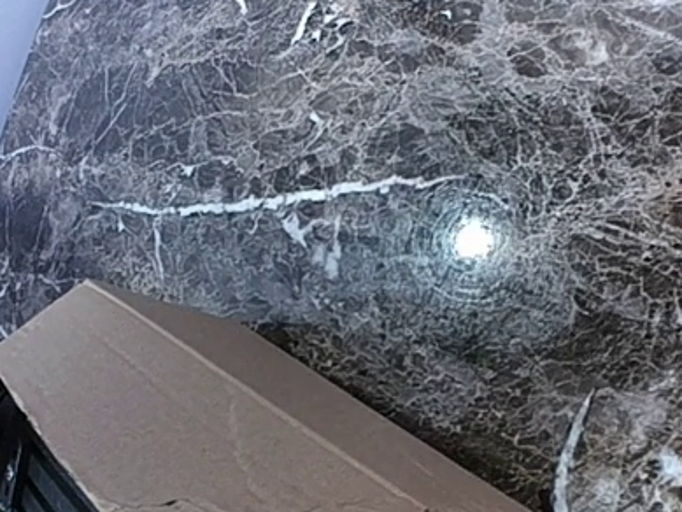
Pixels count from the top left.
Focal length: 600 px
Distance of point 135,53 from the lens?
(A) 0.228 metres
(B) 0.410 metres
(B) 0.410 metres
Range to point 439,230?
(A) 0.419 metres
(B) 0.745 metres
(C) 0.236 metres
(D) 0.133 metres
(C) 0.236 metres
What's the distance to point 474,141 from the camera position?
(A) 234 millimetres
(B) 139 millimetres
(A) 234 millimetres
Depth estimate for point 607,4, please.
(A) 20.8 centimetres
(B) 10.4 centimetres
(A) 20.8 centimetres
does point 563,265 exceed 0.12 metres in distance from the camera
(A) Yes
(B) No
(A) Yes
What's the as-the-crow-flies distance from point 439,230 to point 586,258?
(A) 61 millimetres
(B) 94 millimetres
(A) 61 millimetres
